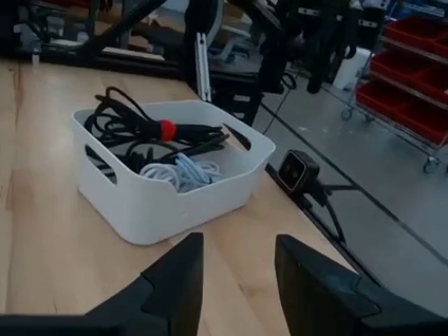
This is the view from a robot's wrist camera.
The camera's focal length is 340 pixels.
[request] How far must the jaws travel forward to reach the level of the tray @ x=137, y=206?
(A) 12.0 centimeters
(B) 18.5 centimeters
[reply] (B)
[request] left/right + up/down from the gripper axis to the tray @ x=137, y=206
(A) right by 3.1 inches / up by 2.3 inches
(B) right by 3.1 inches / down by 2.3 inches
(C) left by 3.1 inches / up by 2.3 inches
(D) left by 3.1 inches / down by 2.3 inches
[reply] (D)
